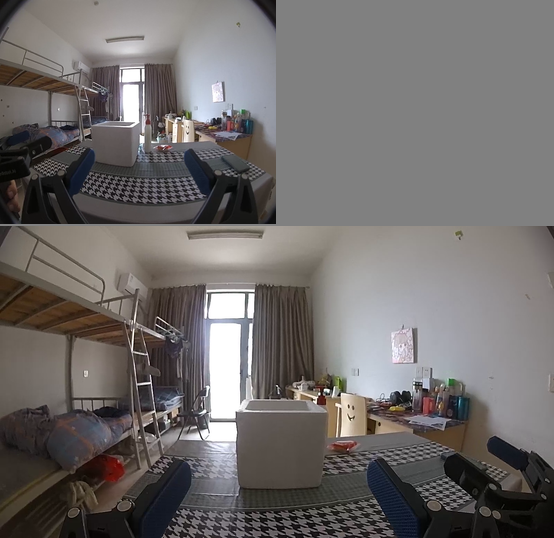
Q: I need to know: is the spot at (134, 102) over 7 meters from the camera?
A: no
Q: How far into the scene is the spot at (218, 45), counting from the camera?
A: 1.14 meters
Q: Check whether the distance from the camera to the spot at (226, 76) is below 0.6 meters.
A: no
